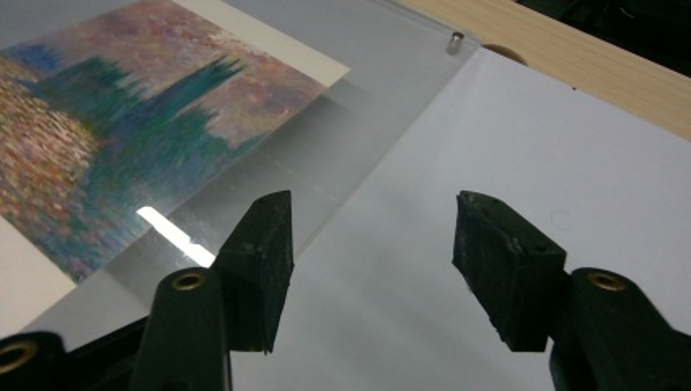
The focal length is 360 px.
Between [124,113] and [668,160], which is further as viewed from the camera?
[668,160]

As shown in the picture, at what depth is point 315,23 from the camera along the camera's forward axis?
0.824 feet

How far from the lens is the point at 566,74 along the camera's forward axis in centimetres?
26.9

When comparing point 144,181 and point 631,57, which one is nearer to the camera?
point 144,181

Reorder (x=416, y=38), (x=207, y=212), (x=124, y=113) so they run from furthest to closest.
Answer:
1. (x=416, y=38)
2. (x=207, y=212)
3. (x=124, y=113)

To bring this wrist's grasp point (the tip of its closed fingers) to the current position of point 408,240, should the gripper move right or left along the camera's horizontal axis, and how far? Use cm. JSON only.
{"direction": "right", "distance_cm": 2.3}

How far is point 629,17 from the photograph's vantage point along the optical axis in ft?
2.302

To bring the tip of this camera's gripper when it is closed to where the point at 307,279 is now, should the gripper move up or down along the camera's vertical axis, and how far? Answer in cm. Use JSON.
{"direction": "down", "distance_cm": 3.4}

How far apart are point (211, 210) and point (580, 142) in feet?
0.708

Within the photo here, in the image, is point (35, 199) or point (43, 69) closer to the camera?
point (35, 199)

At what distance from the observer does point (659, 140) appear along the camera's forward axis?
21.3cm

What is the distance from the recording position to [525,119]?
0.217 m

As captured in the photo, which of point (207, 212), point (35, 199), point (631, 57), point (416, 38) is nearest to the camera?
point (35, 199)

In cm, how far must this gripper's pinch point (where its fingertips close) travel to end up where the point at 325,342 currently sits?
7.6

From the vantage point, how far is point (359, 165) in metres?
0.198

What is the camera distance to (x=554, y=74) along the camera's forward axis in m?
0.269

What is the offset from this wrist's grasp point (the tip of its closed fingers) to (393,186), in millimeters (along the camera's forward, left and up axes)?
(81, -18, 11)

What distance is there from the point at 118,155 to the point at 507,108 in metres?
0.212

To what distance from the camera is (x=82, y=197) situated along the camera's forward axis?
5.10 inches

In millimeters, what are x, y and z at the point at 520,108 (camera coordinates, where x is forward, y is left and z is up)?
(221, -110, 54)

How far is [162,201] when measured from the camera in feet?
0.436

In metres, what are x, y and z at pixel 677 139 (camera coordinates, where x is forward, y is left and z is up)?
(0.214, -0.202, 0.034)

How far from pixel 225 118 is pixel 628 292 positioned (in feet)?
0.505

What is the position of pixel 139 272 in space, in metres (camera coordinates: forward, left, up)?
(0.167, 0.097, -0.037)

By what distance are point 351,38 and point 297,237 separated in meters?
0.149

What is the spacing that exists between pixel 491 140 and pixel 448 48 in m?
0.077

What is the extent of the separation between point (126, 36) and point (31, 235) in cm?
11.9
